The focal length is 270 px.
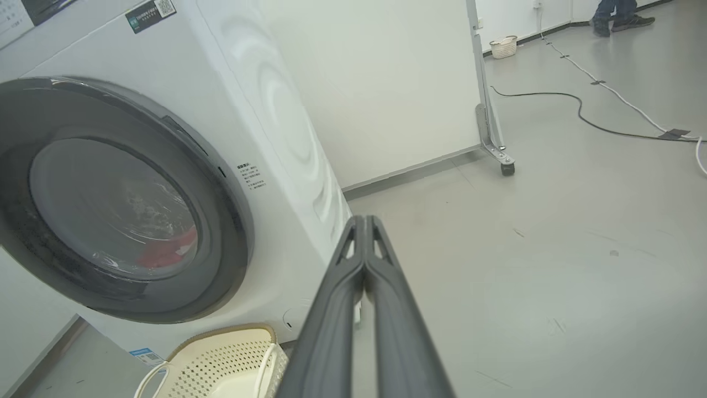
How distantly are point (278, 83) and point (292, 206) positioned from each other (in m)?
0.334

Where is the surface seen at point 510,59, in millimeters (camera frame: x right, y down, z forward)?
(1212, -1232, 2090)

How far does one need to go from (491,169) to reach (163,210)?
102.7 centimetres

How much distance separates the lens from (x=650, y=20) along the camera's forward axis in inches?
67.78

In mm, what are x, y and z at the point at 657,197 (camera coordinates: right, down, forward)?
(762, -53, 656)

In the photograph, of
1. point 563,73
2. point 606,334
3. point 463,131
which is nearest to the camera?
point 606,334

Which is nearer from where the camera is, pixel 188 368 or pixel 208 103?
pixel 208 103

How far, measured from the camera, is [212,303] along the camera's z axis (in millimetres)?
512

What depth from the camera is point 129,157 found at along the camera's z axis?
17.56 inches

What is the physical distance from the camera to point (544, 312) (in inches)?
21.13

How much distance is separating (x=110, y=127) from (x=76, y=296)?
1.220 feet

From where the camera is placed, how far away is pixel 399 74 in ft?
2.913

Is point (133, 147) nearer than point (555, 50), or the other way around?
point (133, 147)

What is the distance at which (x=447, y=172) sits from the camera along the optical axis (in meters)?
1.119

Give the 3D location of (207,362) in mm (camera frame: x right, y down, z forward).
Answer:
(-338, 332, 624)

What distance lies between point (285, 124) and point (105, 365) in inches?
38.95

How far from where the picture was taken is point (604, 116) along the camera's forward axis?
1.030m

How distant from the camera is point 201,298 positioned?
50.8 centimetres

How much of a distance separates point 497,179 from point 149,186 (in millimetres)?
990

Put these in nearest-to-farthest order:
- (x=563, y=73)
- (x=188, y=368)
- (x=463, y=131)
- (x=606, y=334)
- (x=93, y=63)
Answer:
1. (x=93, y=63)
2. (x=606, y=334)
3. (x=188, y=368)
4. (x=463, y=131)
5. (x=563, y=73)

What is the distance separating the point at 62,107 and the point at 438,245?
80.5 cm

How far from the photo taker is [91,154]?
0.434 m
